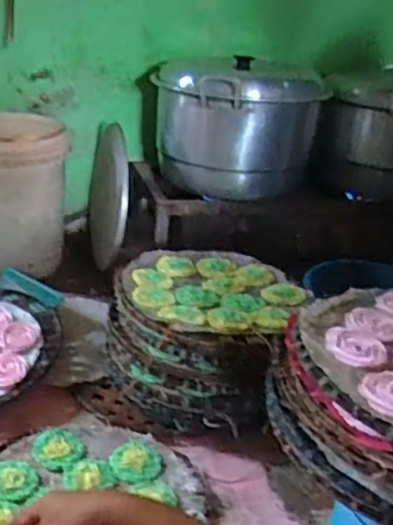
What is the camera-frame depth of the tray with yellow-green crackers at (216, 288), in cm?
118.1
